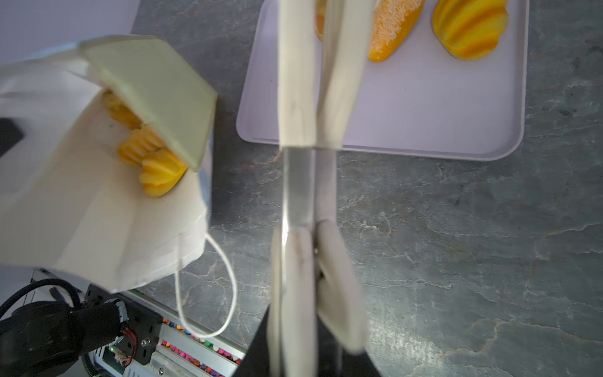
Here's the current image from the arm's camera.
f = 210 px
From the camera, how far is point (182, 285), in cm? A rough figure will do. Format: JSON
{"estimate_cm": 36}
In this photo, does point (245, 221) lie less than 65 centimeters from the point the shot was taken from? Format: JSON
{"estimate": true}
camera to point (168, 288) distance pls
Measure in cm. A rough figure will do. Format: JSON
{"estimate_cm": 37}
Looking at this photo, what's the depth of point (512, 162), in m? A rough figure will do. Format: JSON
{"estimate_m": 0.24}
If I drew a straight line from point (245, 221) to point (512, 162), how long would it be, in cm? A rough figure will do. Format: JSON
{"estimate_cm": 35}
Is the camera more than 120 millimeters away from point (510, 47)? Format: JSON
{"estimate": true}
